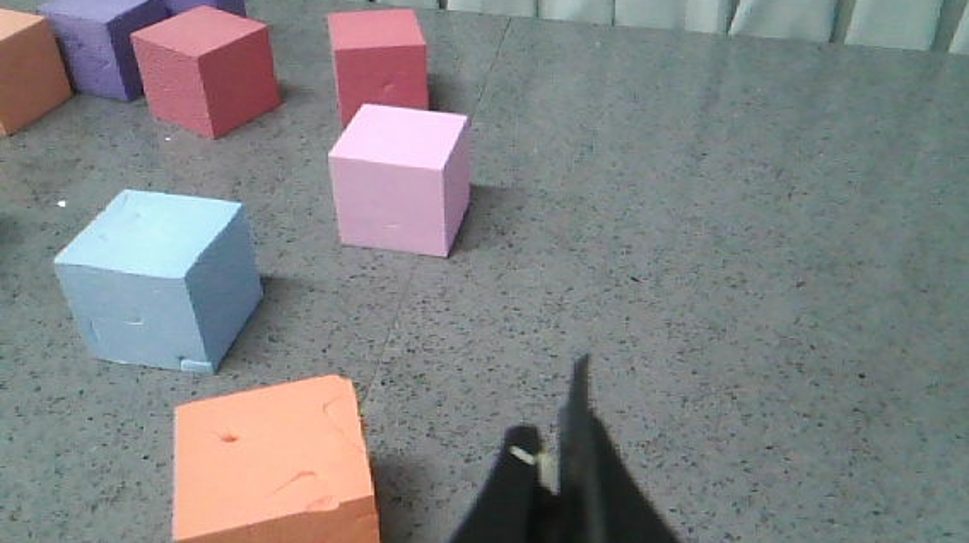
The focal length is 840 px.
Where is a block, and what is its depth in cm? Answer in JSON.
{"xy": [161, 286], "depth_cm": 37.2}
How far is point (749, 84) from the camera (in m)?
0.676
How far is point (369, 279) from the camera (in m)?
0.463
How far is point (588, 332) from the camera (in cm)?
43.7
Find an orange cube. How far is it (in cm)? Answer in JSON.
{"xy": [276, 533], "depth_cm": 27.8}
